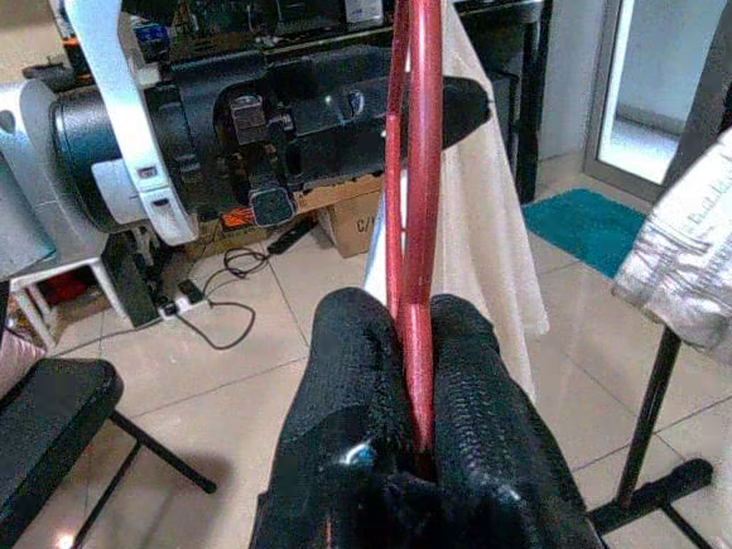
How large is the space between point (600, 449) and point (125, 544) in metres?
0.885

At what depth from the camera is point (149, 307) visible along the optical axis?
135.9 centimetres

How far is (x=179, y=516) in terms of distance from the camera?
3.094ft

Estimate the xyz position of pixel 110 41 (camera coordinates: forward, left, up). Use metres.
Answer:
(0.139, 0.071, 0.065)

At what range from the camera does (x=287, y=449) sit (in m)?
0.063

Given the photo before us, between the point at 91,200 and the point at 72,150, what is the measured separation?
0.053 feet

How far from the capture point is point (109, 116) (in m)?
0.154

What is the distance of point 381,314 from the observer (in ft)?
0.260

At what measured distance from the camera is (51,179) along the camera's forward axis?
0.151m

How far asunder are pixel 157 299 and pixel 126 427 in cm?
51.3

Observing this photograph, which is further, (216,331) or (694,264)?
(216,331)

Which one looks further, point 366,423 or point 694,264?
point 694,264

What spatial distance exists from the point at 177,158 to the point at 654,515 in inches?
39.56

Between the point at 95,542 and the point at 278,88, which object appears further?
the point at 95,542

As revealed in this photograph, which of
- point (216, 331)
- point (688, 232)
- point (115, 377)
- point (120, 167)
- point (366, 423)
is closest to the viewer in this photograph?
point (366, 423)

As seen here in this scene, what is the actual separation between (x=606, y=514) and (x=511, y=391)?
38.13 inches

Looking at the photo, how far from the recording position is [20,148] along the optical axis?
14.4cm

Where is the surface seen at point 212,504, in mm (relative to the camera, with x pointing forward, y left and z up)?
(952, 287, -429)

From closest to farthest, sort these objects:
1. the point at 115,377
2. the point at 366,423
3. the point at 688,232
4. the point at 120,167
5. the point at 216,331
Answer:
the point at 366,423 < the point at 120,167 < the point at 688,232 < the point at 115,377 < the point at 216,331

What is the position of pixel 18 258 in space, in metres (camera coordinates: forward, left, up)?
(0.151, 0.105, 0.005)

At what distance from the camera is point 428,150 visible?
68mm

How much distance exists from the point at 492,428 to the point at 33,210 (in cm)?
15.5

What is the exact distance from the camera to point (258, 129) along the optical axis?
0.157m
